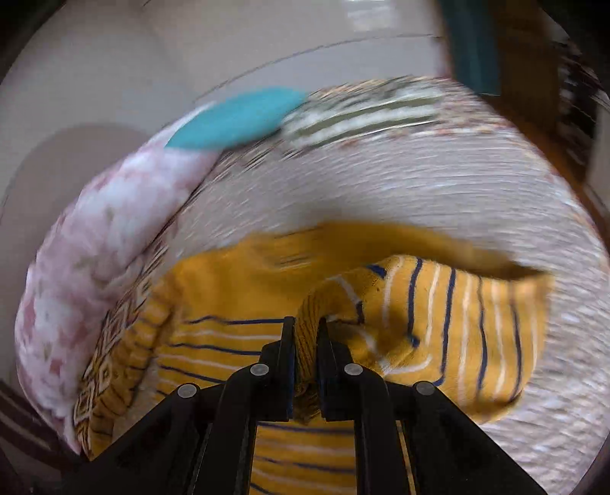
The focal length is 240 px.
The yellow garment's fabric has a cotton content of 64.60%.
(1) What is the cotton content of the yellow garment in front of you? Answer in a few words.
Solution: 64.60% cotton
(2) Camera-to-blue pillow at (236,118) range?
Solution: about 54.2 cm
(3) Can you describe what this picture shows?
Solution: My black gripper is over a yellow garment with dark blue and white stripes, partly folded on a patterned bedspread, with a floral cushion and a teal item behind it.
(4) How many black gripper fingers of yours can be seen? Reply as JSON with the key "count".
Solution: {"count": 2}
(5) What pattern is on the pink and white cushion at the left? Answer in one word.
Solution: Floral
